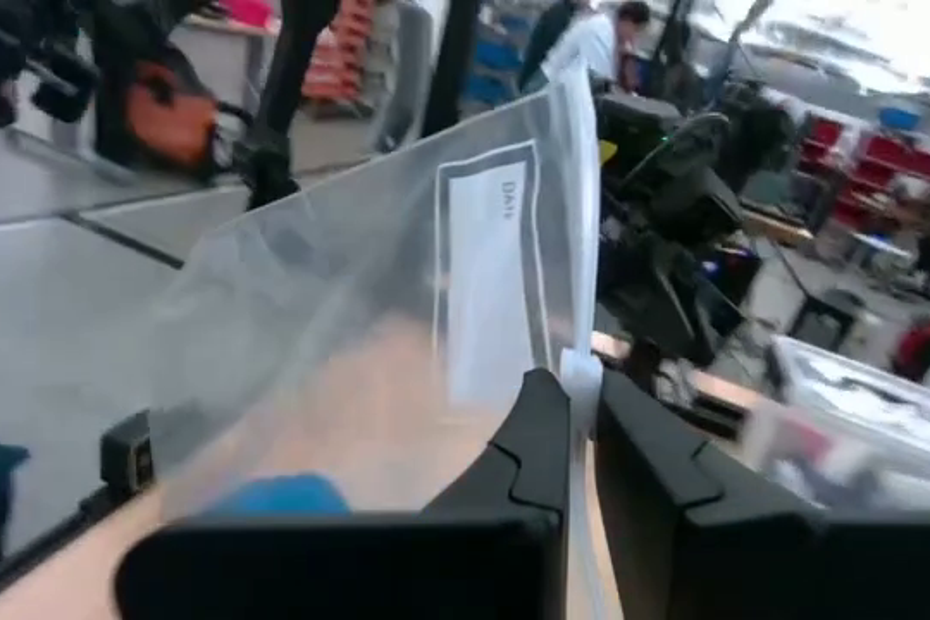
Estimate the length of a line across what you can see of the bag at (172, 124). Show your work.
Real size ~ 47.4 cm
Opposite edges: (147, 153), (207, 87)
Size in the image = sqrt((207 - 147)**2 + (153 - 87)**2) = 89 px
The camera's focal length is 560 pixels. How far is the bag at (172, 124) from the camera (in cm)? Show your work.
Distance from the camera = focal length * real size / size in the image = 560 * 47.4 / 89 = 298.2 cm
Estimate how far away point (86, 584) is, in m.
0.36
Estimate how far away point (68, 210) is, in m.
2.38
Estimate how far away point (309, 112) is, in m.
4.66
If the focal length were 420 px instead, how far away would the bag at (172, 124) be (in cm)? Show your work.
Distance from the camera = focal length * real size / size in the image = 420 * 47.4 / 89 = 223.7 cm
